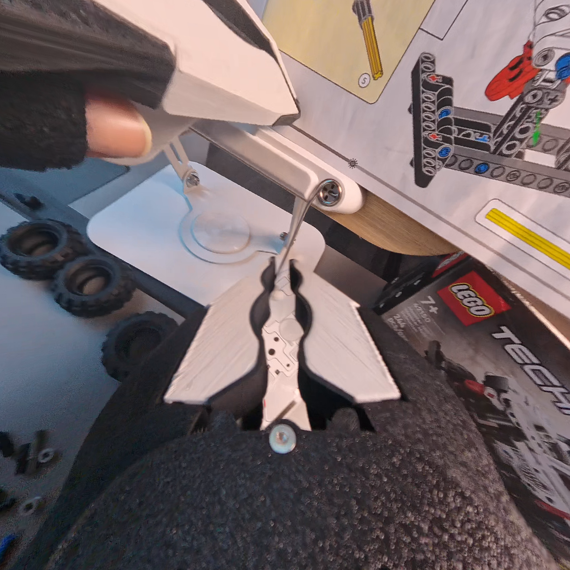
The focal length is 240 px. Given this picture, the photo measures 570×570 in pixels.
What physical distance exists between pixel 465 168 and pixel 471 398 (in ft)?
0.573

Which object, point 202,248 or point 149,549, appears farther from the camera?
point 202,248

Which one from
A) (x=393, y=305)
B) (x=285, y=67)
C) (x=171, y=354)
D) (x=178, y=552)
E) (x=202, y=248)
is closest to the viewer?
(x=178, y=552)

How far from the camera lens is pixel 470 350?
0.169 metres

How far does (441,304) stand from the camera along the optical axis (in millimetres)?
175

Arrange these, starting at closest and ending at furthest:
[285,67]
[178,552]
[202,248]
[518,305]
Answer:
[178,552]
[285,67]
[518,305]
[202,248]

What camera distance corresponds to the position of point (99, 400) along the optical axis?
7.02 inches

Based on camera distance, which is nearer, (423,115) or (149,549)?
(149,549)

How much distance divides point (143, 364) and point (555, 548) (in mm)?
309

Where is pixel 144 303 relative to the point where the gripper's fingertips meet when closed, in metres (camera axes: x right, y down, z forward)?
(-0.130, 0.031, 0.067)

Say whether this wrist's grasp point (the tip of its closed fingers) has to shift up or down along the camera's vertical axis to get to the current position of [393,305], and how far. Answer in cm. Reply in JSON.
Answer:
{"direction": "down", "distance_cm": 3.3}

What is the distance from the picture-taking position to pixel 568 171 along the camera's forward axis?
0.279 feet

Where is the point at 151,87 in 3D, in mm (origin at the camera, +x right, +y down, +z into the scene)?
(-30, -44, 53)

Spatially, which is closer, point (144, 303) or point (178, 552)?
point (178, 552)

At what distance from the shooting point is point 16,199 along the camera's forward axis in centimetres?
23.6

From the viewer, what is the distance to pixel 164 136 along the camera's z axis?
0.082m

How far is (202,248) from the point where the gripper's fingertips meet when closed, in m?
0.138

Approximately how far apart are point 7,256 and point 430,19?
29.2 centimetres

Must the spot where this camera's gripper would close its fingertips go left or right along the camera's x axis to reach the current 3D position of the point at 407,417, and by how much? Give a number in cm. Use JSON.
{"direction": "right", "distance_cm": 3.0}

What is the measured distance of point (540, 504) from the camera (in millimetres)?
170

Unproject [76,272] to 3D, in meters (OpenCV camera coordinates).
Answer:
(-0.172, -0.010, 0.197)

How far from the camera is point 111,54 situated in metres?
0.043

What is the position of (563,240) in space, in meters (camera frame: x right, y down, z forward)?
(0.108, -0.017, 0.093)

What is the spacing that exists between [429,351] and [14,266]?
339mm

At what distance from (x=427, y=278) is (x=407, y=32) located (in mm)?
152

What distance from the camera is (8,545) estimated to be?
0.135m

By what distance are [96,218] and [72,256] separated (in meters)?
0.059
